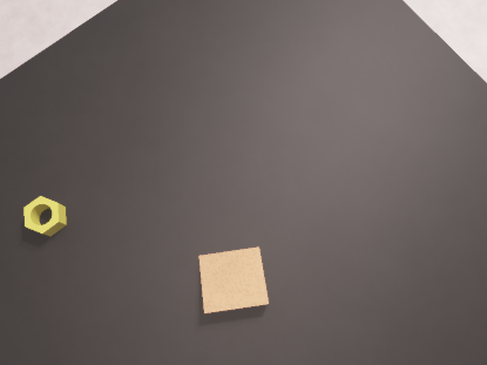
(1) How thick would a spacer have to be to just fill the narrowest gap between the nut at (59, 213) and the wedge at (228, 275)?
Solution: About 13 cm.
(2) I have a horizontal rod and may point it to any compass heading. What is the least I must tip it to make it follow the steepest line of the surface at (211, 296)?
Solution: About 16 deg.
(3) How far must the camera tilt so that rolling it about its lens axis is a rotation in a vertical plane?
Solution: About 73 deg.
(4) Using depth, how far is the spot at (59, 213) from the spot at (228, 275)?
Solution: About 17 cm.
